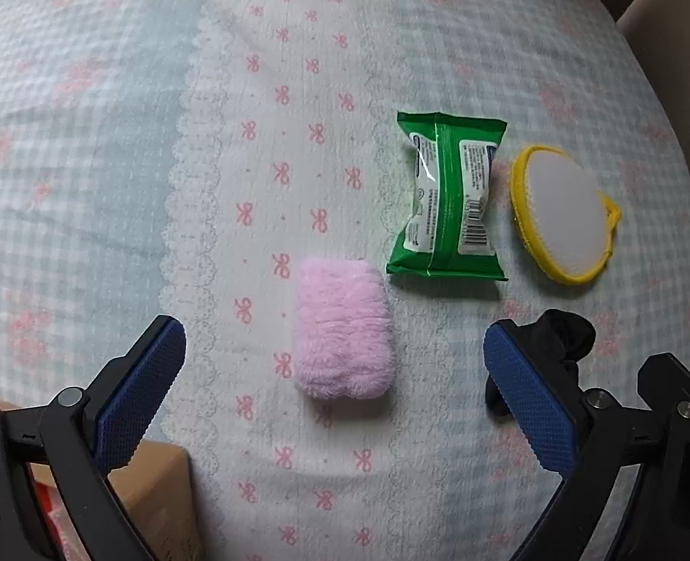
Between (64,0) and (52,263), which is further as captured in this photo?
(64,0)

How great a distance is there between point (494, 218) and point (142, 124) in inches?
10.68

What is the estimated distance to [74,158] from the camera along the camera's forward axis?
21.7cm

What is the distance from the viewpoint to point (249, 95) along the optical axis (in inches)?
9.41

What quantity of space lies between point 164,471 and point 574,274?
0.28m

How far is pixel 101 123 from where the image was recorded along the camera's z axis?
222mm

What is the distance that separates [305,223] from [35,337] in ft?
0.73

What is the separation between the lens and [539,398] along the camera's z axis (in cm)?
8.1

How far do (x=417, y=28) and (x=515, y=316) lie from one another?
0.838 ft

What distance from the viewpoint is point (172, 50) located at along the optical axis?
0.776 feet

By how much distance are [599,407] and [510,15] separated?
39.2cm

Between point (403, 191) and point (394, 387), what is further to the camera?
point (403, 191)

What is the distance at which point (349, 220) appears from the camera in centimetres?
23.6

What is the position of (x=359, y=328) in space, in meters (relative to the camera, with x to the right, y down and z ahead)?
(0.007, 0.024, 0.182)

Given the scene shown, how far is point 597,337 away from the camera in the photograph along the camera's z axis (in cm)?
24.1

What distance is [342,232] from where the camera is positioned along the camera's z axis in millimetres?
235

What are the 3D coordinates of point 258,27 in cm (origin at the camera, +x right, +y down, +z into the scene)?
(-7.3, -20.8, 24.7)

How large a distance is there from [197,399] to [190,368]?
20 mm

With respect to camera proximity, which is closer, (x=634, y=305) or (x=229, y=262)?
(x=229, y=262)

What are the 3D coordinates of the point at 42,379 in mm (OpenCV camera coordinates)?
(-218, 85, 195)

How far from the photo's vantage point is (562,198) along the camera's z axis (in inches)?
8.88
